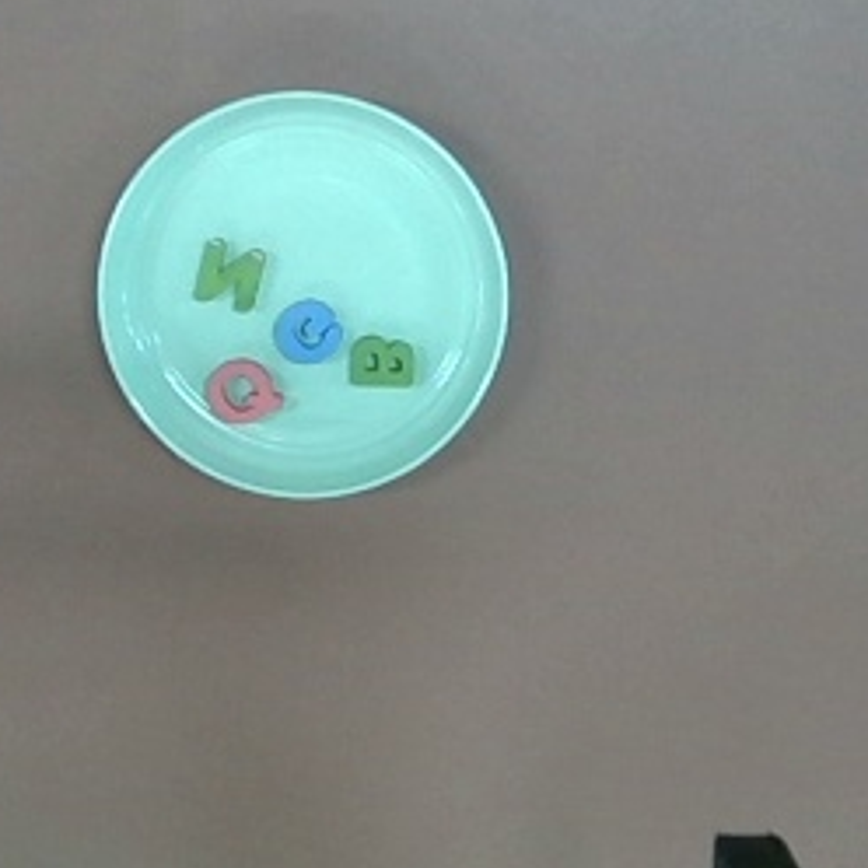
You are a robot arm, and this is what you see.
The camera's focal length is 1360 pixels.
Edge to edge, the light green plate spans 197 millimetres.
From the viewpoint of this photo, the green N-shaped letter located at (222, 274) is 674 millimetres away.
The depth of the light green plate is 676 millimetres.
